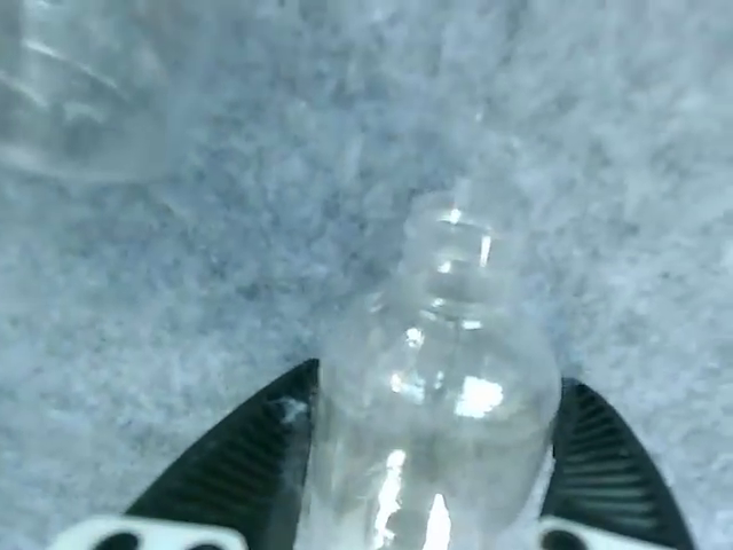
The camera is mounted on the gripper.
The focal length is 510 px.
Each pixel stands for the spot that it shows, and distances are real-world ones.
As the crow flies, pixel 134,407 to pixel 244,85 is 8.1 centimetres.
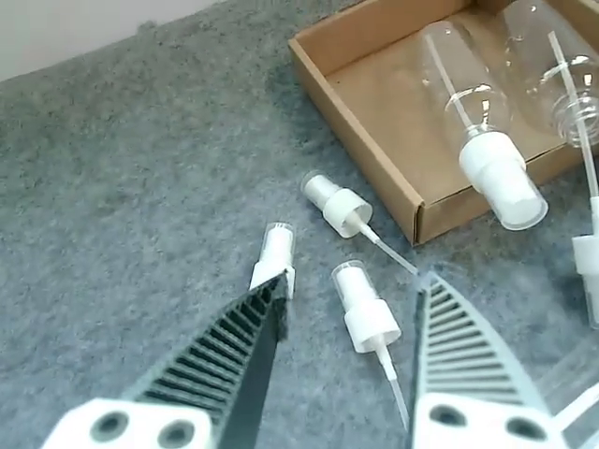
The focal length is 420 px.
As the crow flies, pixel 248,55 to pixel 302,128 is 10.8 centimetres.
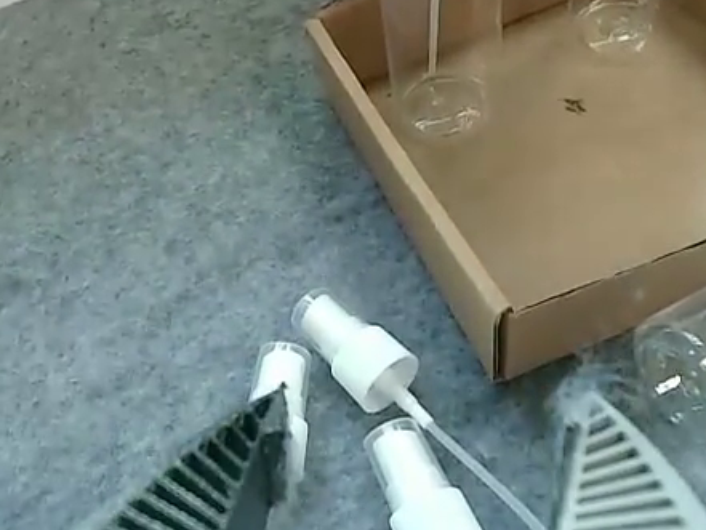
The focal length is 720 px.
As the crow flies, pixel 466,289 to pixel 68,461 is 14.6 centimetres.
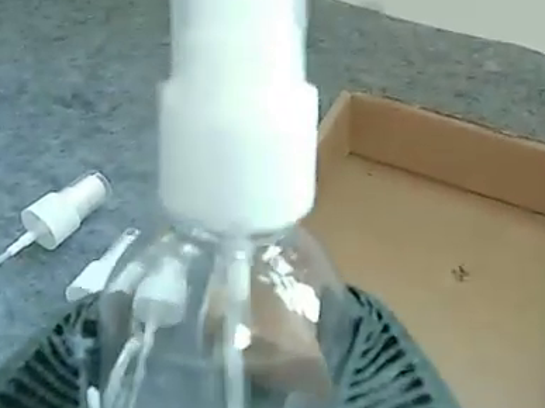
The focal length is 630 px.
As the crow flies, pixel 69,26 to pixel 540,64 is 33.0 centimetres.
